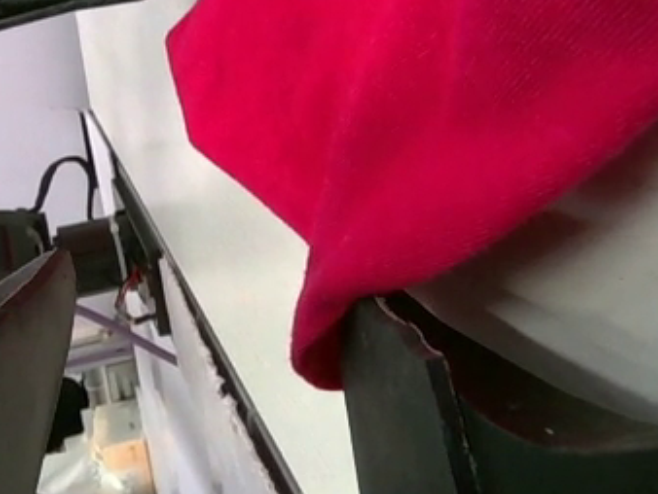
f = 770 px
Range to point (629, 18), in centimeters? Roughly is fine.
8 cm.
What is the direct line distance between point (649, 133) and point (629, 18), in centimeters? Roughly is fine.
2 cm.
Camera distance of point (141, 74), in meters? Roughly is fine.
0.44 m.
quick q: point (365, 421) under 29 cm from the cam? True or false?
True.
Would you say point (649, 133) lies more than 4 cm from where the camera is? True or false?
True.
